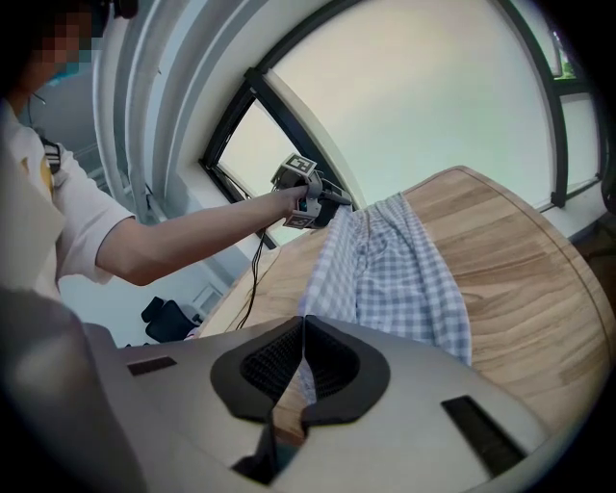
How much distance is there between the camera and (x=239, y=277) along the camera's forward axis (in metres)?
0.956

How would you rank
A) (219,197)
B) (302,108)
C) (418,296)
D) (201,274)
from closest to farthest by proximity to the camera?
1. (418,296)
2. (302,108)
3. (219,197)
4. (201,274)

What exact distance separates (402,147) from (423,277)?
0.835 m

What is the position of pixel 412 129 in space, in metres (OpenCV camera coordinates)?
(0.589, -0.630, 0.570)

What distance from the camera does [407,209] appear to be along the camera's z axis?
382 mm

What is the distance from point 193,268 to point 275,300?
1.778 metres

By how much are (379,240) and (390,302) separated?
19.2cm

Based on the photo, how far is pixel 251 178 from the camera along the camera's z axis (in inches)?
49.47

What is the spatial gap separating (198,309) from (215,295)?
0.292 metres

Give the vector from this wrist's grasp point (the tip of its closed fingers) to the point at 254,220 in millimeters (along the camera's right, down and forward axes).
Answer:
(-87, -97, 153)

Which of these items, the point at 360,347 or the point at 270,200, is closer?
the point at 360,347

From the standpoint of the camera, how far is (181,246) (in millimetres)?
203

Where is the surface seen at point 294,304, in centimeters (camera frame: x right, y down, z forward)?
(-3.2, 17.3, 39.5)

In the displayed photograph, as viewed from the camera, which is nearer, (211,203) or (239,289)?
(239,289)

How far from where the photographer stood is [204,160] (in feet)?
3.689

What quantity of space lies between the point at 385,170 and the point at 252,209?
0.876 meters

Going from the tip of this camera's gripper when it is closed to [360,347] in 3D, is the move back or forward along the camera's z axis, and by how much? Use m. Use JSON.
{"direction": "back", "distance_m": 0.045}

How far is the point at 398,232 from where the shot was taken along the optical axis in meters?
0.329

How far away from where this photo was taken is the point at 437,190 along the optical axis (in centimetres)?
35.8

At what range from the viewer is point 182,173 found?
0.993 metres

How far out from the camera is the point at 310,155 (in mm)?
793

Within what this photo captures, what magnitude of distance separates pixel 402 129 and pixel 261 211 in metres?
0.907

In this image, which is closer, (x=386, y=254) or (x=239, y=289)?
(x=386, y=254)

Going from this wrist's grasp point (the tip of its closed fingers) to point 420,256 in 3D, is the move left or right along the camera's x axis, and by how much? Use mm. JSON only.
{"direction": "right", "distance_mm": 231}

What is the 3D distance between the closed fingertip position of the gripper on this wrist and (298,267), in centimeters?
45.4

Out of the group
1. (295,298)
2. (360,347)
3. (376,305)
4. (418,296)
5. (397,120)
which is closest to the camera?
(360,347)

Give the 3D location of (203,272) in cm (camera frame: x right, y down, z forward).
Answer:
(-125.1, 34.6, 156.5)
